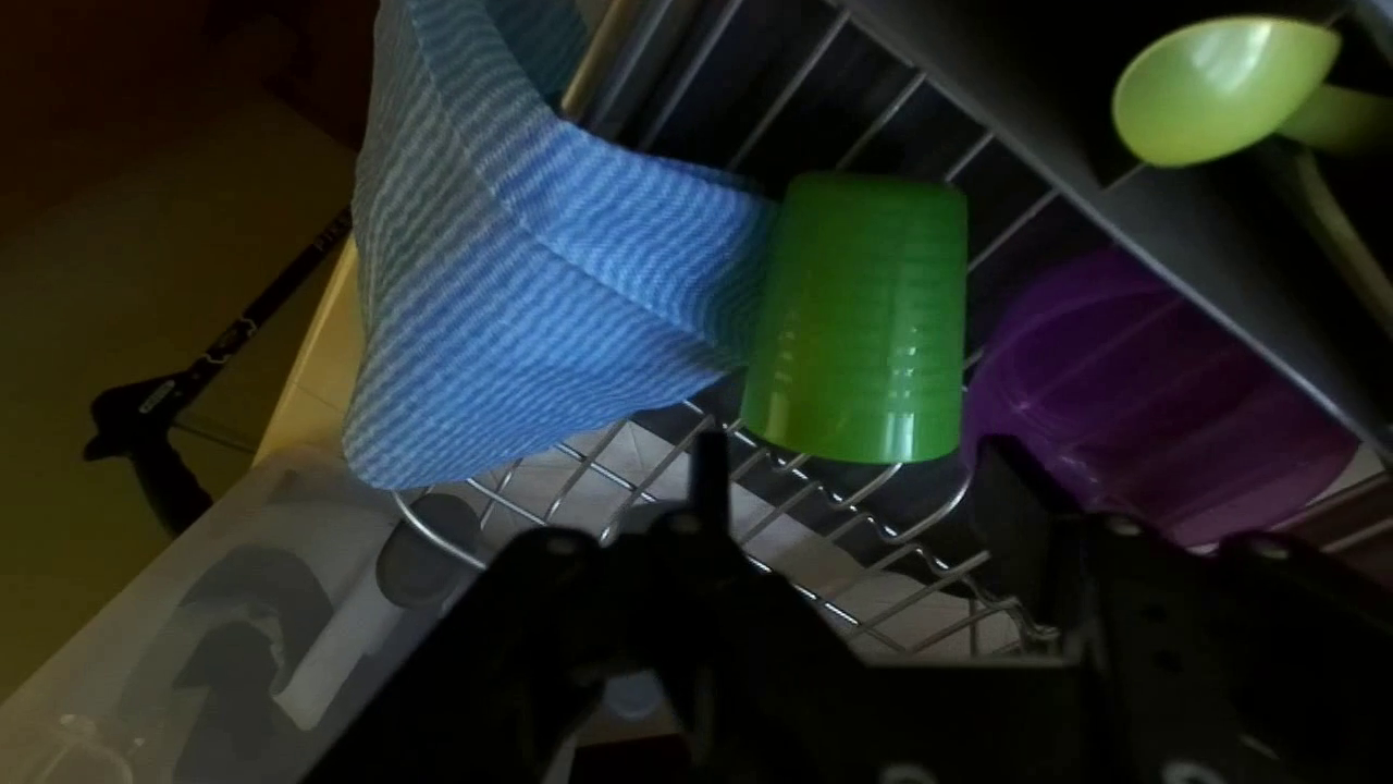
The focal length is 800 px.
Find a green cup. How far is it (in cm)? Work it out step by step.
Pixel: (860, 322)
Edges: (846, 462), (875, 175)
Size in pixels = √((875 − 846)² + (462 − 175)²) = 288 px
Real size ≈ 8.0 cm
Depth = focal length × real size ÷ size in pixels = 800 × 8.0 ÷ 288 = 22.2 cm
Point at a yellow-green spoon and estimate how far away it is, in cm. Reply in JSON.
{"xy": [1224, 93], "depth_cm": 14.2}
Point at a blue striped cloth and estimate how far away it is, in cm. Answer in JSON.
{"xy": [567, 249], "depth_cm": 23.8}
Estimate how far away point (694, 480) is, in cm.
14.4
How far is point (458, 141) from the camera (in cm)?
22.9
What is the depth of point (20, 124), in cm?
100.0
